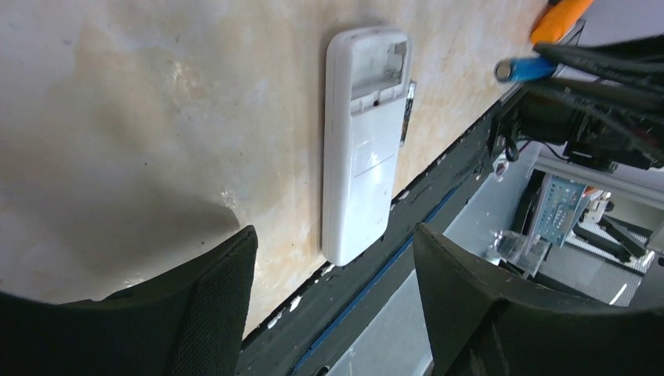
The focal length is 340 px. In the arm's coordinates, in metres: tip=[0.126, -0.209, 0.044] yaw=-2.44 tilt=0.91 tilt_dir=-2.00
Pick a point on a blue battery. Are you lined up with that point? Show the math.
Blue battery: pixel (519, 70)
Going straight down, the gripper lands at: (284, 203)
Gap right in the image ≈ 0.076 m
Gap up in the image ≈ 0.062 m
Image right, in the arm's axes = (cos(yaw), sin(yaw)) = (cos(-2.44), sin(-2.44)) = (-0.764, -0.645)
Image up, in the arm's axes = (-sin(yaw), cos(yaw)) = (0.645, -0.764)
Move = gap right × image right + gap up × image up = 0.076 × (-0.764, -0.645) + 0.062 × (0.645, -0.764) = (-0.018, -0.096) m
Target = tip + move = (0.126, -0.209) + (-0.018, -0.096) = (0.108, -0.305) m
Length of the move = √((-0.018)² + (-0.096)²) = 0.098 m
Lined up (within 0.02 m)? 0.098 ≥ 0.02, so no
